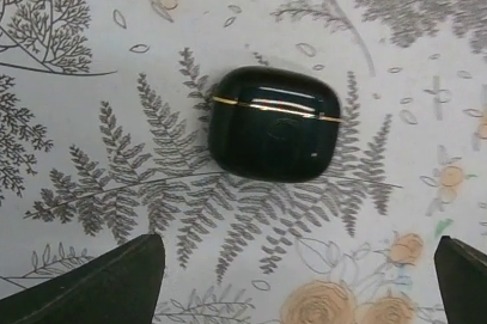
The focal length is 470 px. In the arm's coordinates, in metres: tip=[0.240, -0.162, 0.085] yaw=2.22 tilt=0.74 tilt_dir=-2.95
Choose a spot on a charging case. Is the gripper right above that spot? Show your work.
Charging case: pixel (274, 122)
Spot straight below the gripper: (246, 201)
Offset right in the image: about 0.006 m
Offset up in the image: about 0.037 m
Image right, in the arm's axes = (cos(yaw), sin(yaw)) = (cos(2.22), sin(2.22)) = (-0.605, 0.797)
Image up, in the arm's axes = (-sin(yaw), cos(yaw)) = (-0.797, -0.605)
Move = offset right * image right + offset up * image up = 0.006 * (-0.605, 0.797) + 0.037 * (-0.797, -0.605) = (-0.033, -0.018) m
Target = tip + move = (0.240, -0.162) + (-0.033, -0.018) = (0.207, -0.180) m
Length of the move = sqrt((-0.033)^2 + (-0.018)^2) = 0.038 m
Lined up (within 0.02 m)? 0.038 >= 0.02, so no
